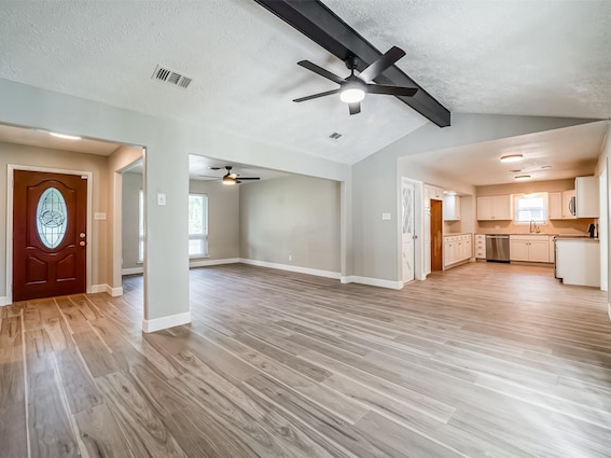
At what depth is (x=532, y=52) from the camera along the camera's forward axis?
8.23 ft

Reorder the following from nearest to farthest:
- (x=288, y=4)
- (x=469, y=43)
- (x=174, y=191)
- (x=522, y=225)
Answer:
(x=288, y=4), (x=469, y=43), (x=174, y=191), (x=522, y=225)

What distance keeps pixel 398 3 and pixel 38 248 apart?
6.17m

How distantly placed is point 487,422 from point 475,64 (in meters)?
3.14

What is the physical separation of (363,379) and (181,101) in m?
3.36

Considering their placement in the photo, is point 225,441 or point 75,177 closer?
point 225,441

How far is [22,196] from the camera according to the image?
4.68m

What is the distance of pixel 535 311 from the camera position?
4.03 m

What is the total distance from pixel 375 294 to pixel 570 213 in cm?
671

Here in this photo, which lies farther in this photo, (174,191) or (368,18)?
(174,191)

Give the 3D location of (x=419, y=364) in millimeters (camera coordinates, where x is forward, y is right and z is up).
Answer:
(2549, 1006, -1198)

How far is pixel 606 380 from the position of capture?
7.45ft

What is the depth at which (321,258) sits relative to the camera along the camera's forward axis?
7224 mm

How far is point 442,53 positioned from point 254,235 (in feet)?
23.2

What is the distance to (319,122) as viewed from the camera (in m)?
4.29

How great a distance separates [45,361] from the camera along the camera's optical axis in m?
2.66

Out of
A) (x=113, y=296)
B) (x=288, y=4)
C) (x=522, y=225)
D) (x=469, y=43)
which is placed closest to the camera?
(x=288, y=4)

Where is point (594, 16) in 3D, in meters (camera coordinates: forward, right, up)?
(1.99, 1.98, 1.46)

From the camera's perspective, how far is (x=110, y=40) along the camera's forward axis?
2.34m

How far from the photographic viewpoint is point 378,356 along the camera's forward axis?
8.94 ft

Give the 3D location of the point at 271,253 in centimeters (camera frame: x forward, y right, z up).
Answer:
(847, -102, -73)

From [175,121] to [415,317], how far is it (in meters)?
3.95

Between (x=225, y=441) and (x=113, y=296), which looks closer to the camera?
(x=225, y=441)
